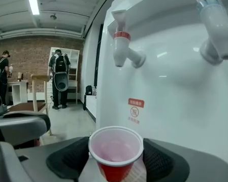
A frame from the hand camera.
the point at 59,115 z distance from camera	4.5 ft
the point at 70,104 z distance from camera	7.5 ft
measured depth of the point at 158,67	0.3 ft
sensor-to-point at 123,31 distance	0.3 ft
the point at 84,69 depth estimate	7.3 ft
